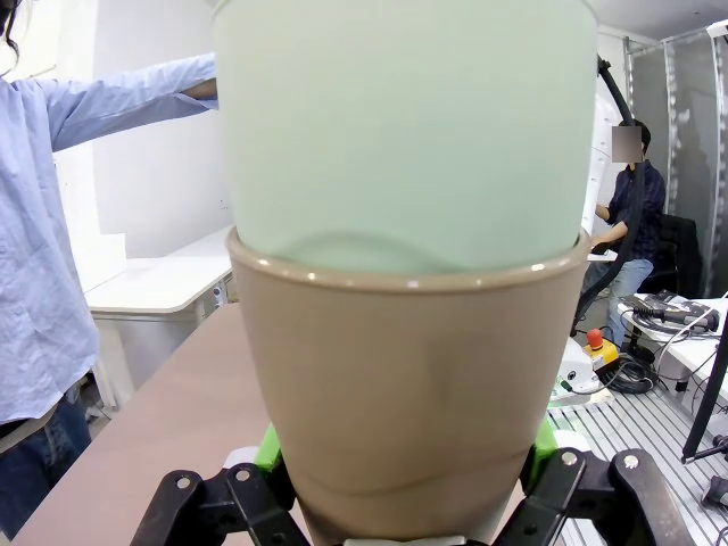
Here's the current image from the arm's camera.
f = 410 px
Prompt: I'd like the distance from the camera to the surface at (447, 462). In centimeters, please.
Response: It's about 7.8 cm away.

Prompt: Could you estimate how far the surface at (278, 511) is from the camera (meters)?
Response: Around 0.082 m.

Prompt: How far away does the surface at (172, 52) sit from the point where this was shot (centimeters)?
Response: Close to 227.7 cm.

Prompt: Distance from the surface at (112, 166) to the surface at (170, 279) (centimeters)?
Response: I'd say 100.1 cm.

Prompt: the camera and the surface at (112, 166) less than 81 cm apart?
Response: nope

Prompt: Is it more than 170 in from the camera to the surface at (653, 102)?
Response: nope

